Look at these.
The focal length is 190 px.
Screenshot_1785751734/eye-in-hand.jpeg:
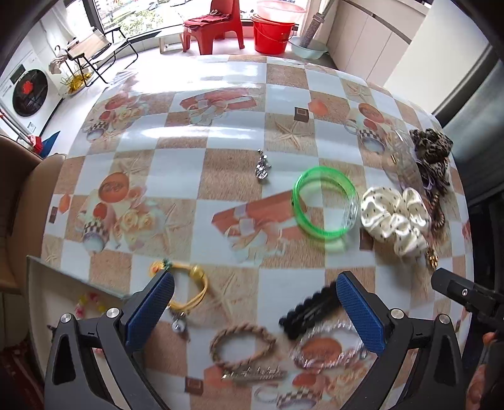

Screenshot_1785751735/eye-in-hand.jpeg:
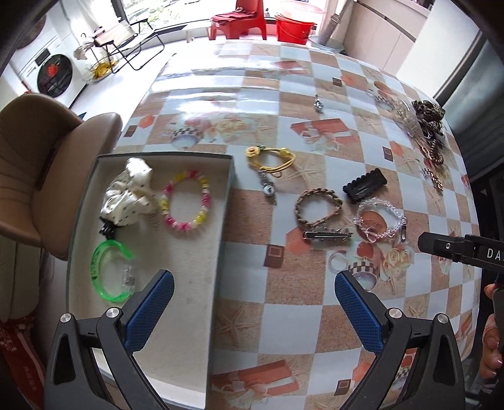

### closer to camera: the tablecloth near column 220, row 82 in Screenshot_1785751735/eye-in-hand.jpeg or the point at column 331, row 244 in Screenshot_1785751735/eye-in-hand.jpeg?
the point at column 331, row 244 in Screenshot_1785751735/eye-in-hand.jpeg

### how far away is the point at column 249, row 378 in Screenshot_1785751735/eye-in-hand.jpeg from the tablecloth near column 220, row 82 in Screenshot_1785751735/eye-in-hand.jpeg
about 18.0 in

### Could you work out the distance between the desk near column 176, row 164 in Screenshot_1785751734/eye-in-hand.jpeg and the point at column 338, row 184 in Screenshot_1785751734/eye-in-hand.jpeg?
about 7.4 in

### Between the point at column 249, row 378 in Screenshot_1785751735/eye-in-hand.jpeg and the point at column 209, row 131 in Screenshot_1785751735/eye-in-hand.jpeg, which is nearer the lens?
the point at column 249, row 378 in Screenshot_1785751735/eye-in-hand.jpeg

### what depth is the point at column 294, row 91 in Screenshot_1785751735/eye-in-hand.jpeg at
about 11.3 in

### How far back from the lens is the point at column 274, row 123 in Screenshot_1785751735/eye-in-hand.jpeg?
about 10.4 in

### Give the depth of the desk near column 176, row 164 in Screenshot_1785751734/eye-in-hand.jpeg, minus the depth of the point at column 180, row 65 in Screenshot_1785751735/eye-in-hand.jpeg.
-4.2 in

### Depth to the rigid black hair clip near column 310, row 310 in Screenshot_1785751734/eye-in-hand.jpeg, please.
about 6.5 in

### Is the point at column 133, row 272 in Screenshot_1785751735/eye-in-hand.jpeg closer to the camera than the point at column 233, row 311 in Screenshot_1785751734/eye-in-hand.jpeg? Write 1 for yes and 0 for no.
0

